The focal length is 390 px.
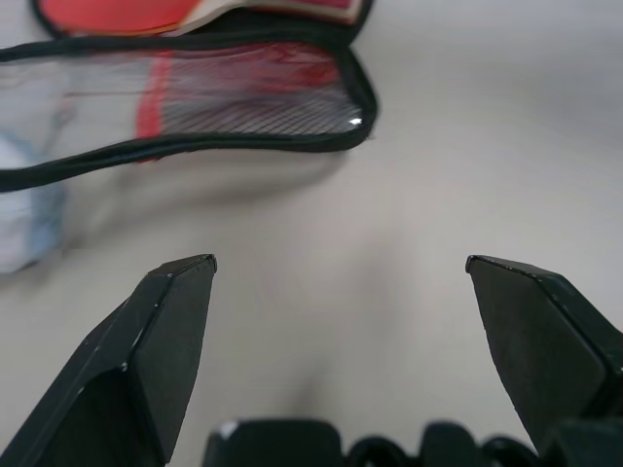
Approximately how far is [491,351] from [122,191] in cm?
18.3

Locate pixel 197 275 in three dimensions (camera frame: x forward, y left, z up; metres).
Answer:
(0.089, 0.026, -0.009)

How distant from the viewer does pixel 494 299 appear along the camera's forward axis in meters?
0.091

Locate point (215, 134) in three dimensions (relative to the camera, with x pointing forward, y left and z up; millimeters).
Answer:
(165, 41, 43)

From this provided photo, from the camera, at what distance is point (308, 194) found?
0.642 ft

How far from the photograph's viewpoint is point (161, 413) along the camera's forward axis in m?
0.066

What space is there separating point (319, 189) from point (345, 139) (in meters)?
0.030

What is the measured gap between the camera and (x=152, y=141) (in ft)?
0.510

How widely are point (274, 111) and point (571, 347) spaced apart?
16.3 centimetres

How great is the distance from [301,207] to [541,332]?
13.2 centimetres

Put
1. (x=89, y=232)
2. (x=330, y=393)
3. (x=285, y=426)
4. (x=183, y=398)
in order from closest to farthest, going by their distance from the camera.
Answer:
(x=285, y=426)
(x=183, y=398)
(x=330, y=393)
(x=89, y=232)

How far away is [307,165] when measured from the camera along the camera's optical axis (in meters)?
0.205

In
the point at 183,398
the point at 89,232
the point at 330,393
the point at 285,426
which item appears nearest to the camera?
the point at 285,426

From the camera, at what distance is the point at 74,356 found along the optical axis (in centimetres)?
6.1

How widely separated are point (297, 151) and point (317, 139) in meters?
0.011

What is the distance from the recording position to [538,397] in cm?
7.2

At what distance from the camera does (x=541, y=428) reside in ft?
0.235

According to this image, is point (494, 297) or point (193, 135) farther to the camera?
point (193, 135)

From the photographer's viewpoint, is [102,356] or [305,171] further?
[305,171]

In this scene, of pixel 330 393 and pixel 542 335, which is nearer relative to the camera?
pixel 542 335

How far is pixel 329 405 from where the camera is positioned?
0.420ft

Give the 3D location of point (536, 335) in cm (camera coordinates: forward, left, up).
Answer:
(7.4, -4.4, -1.9)
